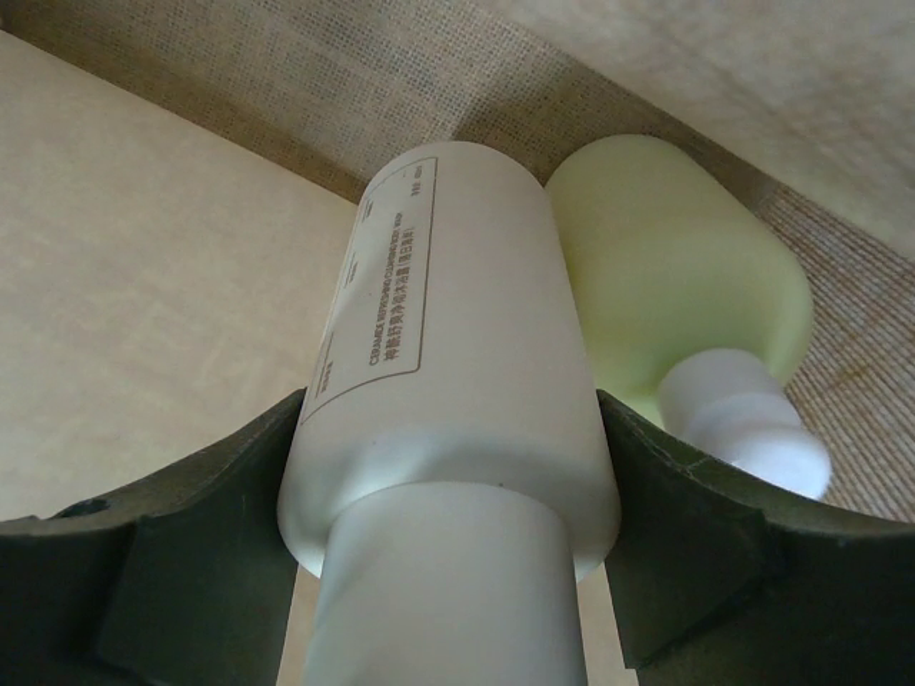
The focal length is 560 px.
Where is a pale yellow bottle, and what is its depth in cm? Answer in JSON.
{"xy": [684, 285], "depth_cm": 15.3}
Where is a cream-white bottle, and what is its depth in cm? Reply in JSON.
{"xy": [449, 500], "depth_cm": 8.9}
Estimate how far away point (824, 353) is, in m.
0.186
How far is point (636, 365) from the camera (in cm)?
15.8
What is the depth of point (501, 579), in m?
0.082
